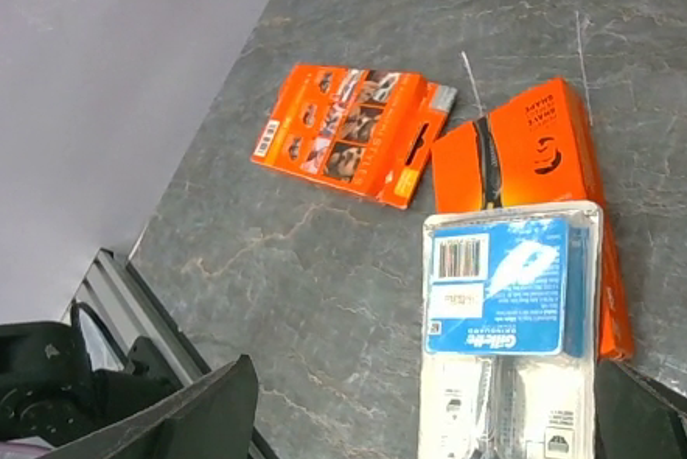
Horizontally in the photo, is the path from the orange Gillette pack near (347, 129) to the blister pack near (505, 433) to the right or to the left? Right
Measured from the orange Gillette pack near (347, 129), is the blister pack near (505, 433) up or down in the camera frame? Down
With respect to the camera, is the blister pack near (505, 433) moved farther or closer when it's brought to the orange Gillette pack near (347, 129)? Farther
